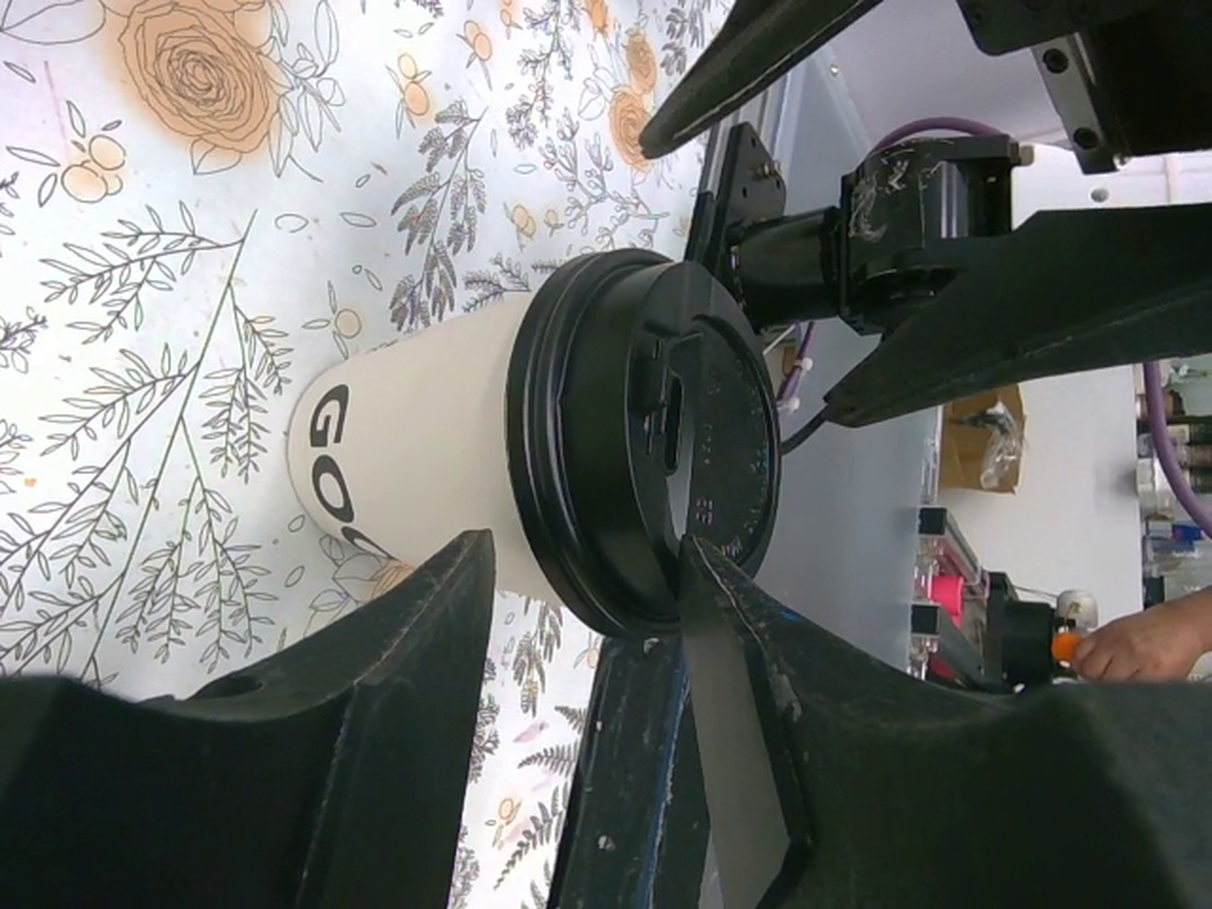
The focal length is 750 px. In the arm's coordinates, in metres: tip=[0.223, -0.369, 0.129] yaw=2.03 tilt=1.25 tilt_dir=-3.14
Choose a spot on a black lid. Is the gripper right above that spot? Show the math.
Black lid: pixel (641, 425)
Where the gripper would land: (584, 551)
Gap right in the picture ~ -0.004 m
Gap up in the picture ~ 0.024 m
Picture right, in the arm's axes = (cos(yaw), sin(yaw)) = (cos(2.03), sin(2.03)) = (-0.443, 0.896)
Picture up, in the arm's axes = (-sin(yaw), cos(yaw)) = (-0.896, -0.443)
Move = gap right * picture right + gap up * picture up = -0.004 * (-0.443, 0.896) + 0.024 * (-0.896, -0.443) = (-0.020, -0.014) m
Target = tip + move = (0.223, -0.369) + (-0.020, -0.014) = (0.203, -0.383) m
Distance to move = sqrt((-0.020)**2 + (-0.014)**2) = 0.024 m
Lined up (within 0.02 m)? 0.024 >= 0.02, so no
